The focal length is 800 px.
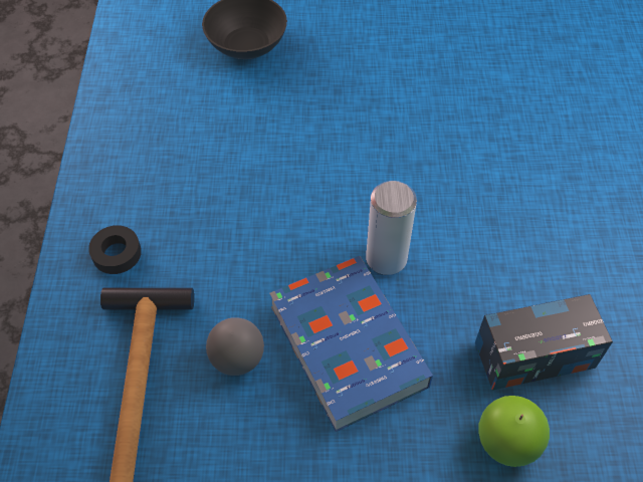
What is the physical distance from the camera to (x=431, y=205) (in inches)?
42.46

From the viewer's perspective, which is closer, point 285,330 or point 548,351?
point 548,351

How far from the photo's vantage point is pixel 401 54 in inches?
48.85

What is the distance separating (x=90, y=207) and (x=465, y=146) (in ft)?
1.73

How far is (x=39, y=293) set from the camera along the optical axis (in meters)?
1.00

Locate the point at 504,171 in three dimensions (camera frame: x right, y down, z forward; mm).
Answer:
(255, -97, 1111)

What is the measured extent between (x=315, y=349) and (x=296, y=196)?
0.827 ft

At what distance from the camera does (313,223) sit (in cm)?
106.2

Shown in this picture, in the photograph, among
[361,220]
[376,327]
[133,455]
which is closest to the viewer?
[133,455]

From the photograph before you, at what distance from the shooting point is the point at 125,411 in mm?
890

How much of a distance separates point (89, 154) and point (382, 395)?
54.9 centimetres

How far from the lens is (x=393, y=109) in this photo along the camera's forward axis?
3.858 feet

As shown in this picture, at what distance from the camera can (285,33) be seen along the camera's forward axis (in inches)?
49.92

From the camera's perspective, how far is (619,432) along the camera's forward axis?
0.90 metres

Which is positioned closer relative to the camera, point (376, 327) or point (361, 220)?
point (376, 327)

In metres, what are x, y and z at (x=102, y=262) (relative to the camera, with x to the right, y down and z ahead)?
(-0.275, 0.027, 1.006)

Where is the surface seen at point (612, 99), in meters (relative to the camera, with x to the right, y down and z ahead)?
(0.432, -0.210, 1.186)

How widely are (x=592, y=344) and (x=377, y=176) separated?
1.232 ft

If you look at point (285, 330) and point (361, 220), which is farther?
point (361, 220)

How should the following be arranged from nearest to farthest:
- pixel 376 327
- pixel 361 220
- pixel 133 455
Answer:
pixel 133 455
pixel 376 327
pixel 361 220

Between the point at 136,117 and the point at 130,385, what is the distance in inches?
17.14

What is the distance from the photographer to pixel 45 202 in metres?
2.00

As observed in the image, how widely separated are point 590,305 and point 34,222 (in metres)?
1.47
